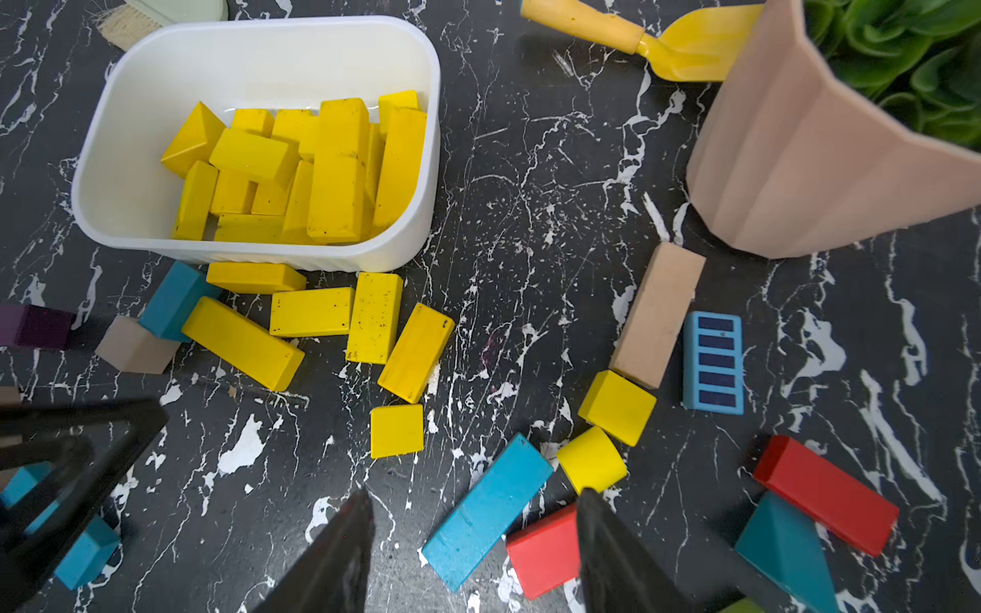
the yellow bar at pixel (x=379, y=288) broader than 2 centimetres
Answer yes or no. yes
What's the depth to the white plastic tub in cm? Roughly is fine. 27
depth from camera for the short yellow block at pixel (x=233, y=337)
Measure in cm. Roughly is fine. 25
